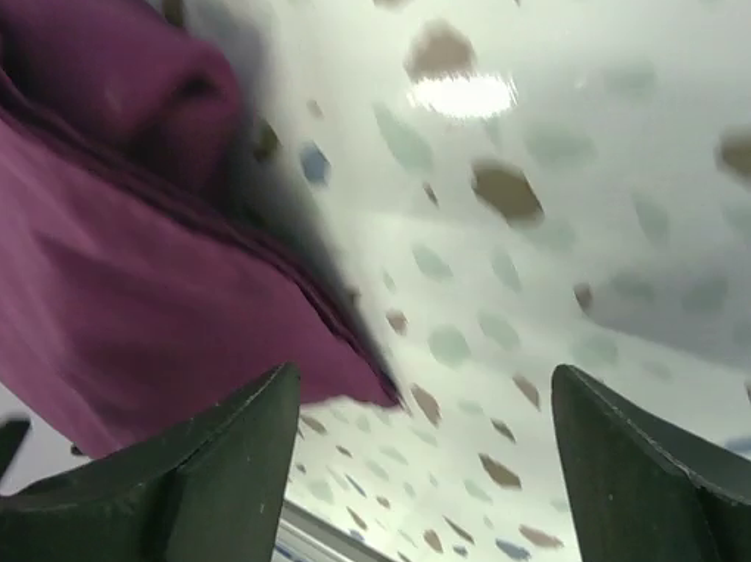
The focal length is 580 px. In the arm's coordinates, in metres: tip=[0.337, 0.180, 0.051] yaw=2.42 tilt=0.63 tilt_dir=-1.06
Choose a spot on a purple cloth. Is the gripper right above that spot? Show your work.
Purple cloth: at (105, 292)
Spot straight below the gripper: (503, 297)
Offset right in the image ≈ -0.117 m
Offset up in the image ≈ -0.010 m
Image right, in the arm's axes = (cos(yaw), sin(yaw)) = (cos(2.42), sin(2.42)) = (-0.751, 0.661)
Image up, in the arm's axes = (-sin(yaw), cos(yaw)) = (-0.661, -0.751)
Move = offset right * image right + offset up * image up = -0.117 * (-0.751, 0.661) + (-0.010) * (-0.661, -0.751) = (0.094, -0.070) m
Goal = tip + move = (0.337, 0.180) + (0.094, -0.070) = (0.431, 0.110) m
Length of the move = sqrt(0.094^2 + (-0.070)^2) = 0.117 m
Lined up (within 0.02 m)? 0.117 >= 0.02, so no
